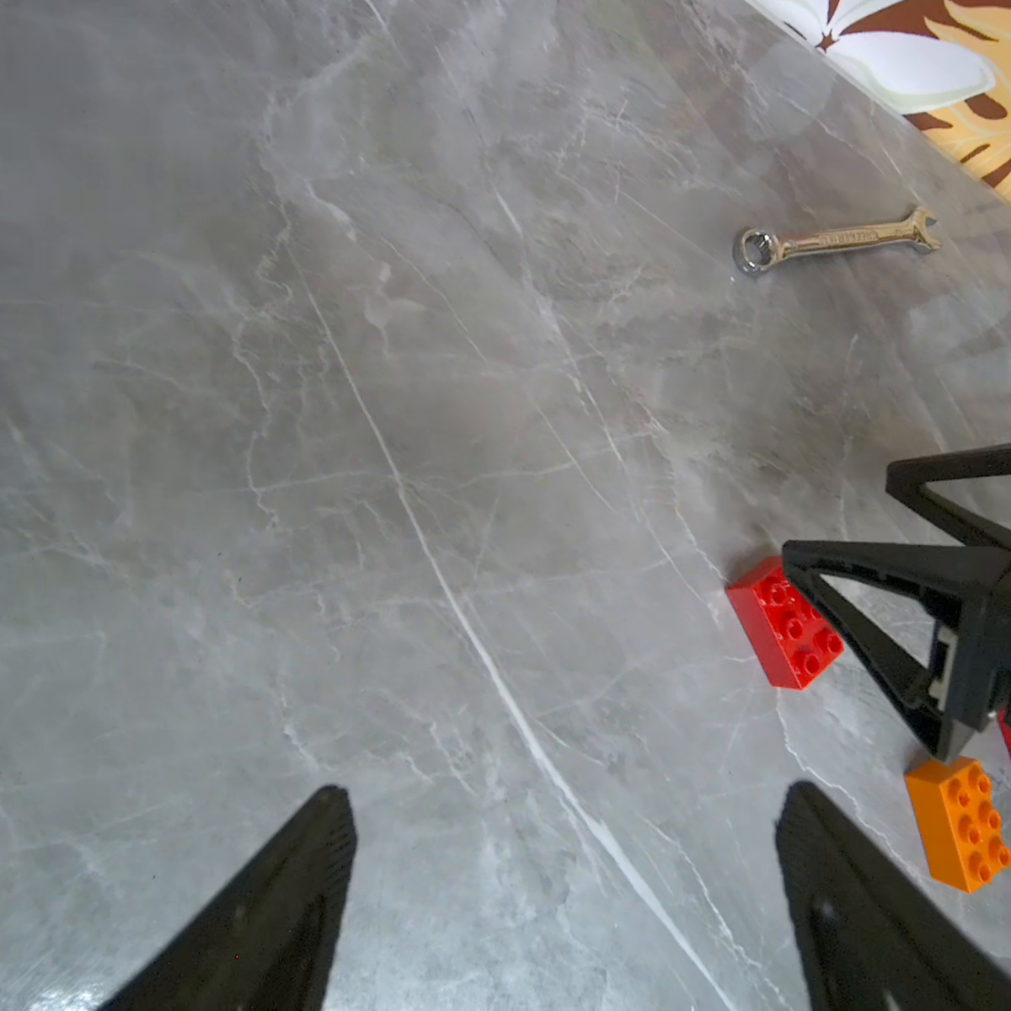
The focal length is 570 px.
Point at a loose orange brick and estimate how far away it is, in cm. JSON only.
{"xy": [961, 823], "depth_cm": 27.5}
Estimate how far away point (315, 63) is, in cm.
23.6
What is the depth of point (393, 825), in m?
0.196
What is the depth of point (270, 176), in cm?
22.0
